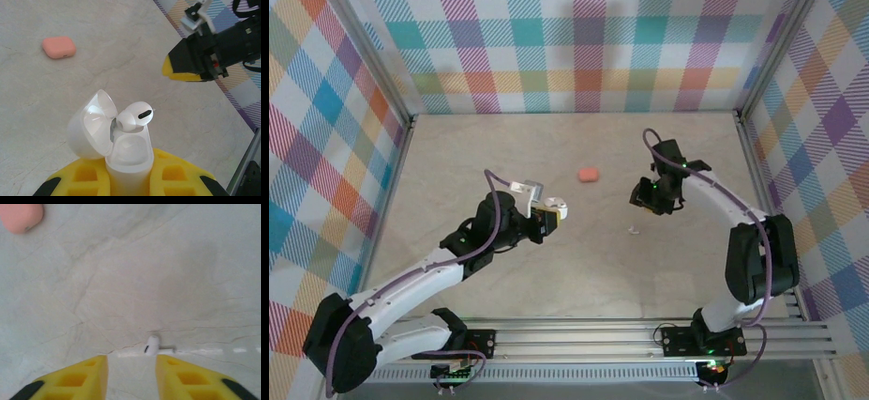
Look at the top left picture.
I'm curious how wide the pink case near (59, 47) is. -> 6.1 cm.
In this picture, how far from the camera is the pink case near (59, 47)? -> 30.7 cm.
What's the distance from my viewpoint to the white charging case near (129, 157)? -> 6.8 cm.
